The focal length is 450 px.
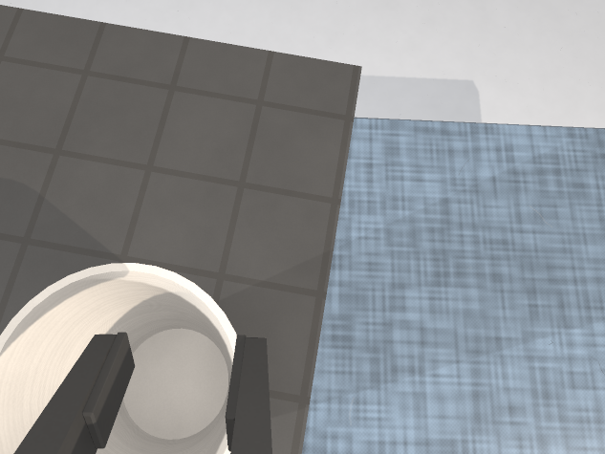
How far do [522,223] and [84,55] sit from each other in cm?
30.5

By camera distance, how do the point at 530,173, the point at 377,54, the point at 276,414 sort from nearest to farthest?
the point at 276,414 → the point at 530,173 → the point at 377,54

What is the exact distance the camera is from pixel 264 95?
0.981 feet

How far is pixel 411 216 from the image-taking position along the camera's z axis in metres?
0.28

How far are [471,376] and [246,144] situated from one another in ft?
0.63

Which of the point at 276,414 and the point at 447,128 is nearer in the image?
the point at 276,414

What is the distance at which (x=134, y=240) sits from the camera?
266 millimetres

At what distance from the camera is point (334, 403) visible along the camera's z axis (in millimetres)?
246

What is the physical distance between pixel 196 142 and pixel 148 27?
1.06 m

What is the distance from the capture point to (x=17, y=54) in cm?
29.8

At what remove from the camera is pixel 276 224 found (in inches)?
10.77

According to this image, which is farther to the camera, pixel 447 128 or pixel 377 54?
pixel 377 54

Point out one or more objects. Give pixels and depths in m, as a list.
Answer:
- cup [158,394]: 0.238 m

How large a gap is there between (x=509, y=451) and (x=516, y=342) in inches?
2.30

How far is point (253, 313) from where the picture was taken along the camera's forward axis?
257 mm

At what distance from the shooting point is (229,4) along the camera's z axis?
1.21 meters

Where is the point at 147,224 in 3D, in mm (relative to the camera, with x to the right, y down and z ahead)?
(-93, -2, 269)

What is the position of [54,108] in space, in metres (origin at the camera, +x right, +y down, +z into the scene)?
(-0.161, -0.077, 0.288)
